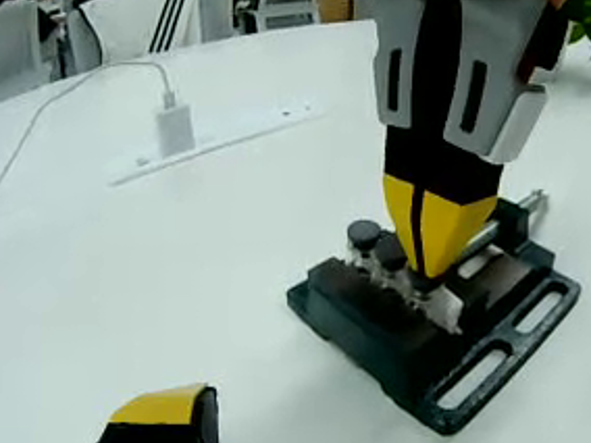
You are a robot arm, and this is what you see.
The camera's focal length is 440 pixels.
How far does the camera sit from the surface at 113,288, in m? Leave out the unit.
0.309

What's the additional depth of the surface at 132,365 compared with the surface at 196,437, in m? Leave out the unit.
0.159

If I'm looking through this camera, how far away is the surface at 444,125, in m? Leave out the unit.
0.167

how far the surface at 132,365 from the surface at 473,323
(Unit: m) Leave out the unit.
0.203

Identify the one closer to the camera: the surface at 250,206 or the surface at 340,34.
surface at 250,206

